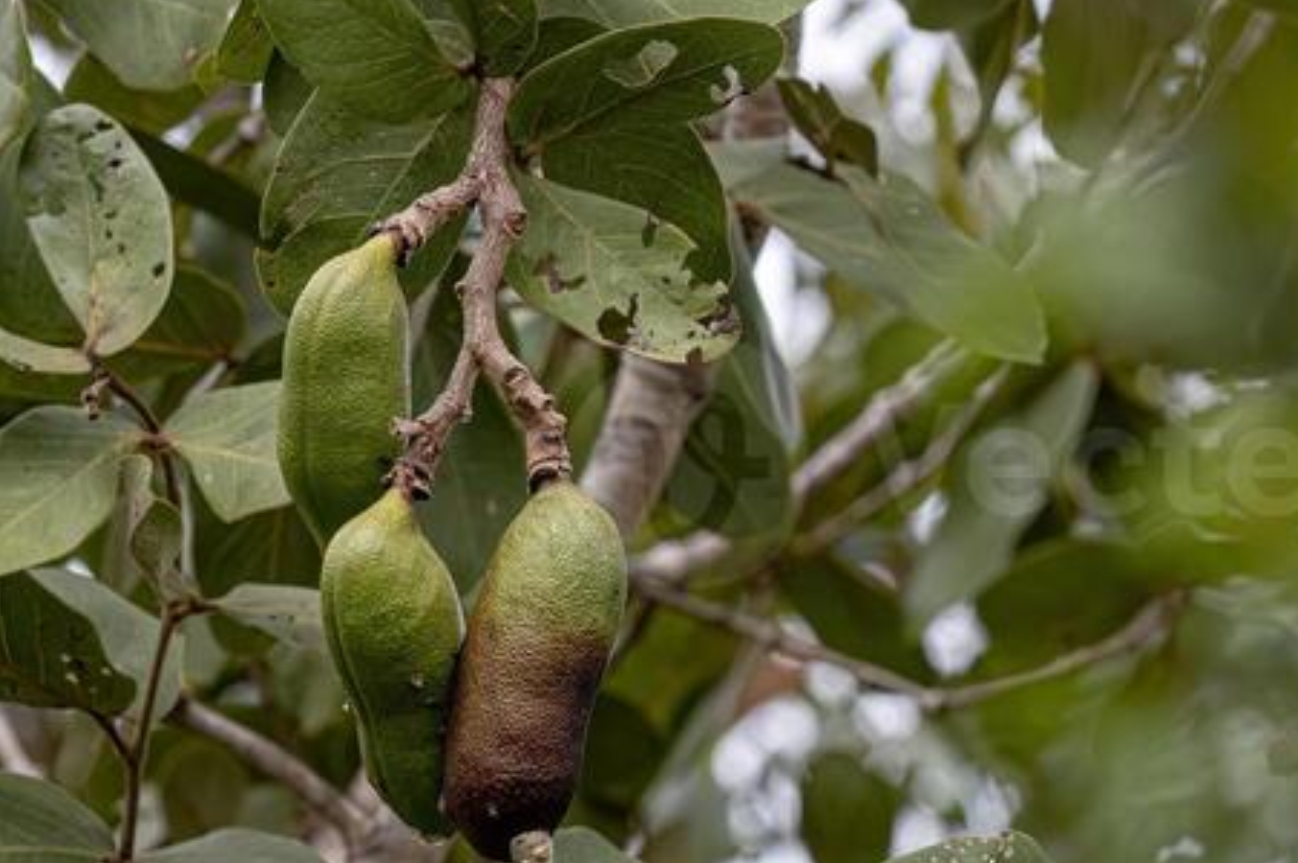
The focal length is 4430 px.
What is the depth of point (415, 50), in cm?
120.8
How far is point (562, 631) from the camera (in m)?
1.15
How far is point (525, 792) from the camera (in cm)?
115.1
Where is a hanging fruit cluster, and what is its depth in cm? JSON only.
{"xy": [389, 573], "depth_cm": 114.8}
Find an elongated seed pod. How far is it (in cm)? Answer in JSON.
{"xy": [533, 668], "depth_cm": 114.8}
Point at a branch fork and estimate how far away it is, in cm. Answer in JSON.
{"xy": [479, 309], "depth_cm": 117.2}
